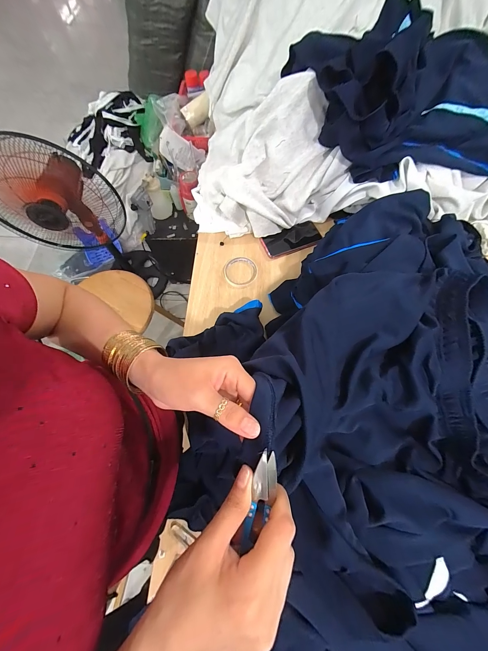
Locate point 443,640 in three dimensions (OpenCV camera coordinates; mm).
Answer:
(248, 385, 330)

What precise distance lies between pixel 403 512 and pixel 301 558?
0.482 ft

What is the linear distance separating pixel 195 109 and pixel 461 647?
160.7cm

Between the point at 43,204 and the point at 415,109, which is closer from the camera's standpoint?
the point at 415,109

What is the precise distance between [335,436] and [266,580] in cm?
25.4

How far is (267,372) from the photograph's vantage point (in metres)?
0.281

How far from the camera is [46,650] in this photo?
0.156 m

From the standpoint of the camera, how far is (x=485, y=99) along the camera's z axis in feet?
1.618

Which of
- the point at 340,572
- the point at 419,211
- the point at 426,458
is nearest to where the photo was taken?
the point at 340,572

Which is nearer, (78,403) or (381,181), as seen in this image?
(78,403)

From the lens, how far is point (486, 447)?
36.7 cm

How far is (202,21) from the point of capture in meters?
1.382

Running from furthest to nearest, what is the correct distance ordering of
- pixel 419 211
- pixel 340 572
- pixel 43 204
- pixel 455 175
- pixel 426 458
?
pixel 43 204 > pixel 455 175 > pixel 419 211 > pixel 426 458 > pixel 340 572

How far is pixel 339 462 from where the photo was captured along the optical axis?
38.1cm

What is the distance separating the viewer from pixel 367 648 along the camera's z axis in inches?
13.58

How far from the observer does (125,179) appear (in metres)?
1.341

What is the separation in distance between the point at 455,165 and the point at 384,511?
2.427 feet

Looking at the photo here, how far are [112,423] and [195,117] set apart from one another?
1.375 meters

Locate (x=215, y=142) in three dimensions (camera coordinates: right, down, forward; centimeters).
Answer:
(-9.0, -58.6, 73.4)

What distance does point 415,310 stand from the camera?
0.376m

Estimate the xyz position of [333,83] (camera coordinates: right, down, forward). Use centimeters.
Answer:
(18.8, -50.8, 46.6)

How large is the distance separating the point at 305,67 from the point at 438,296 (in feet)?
1.919
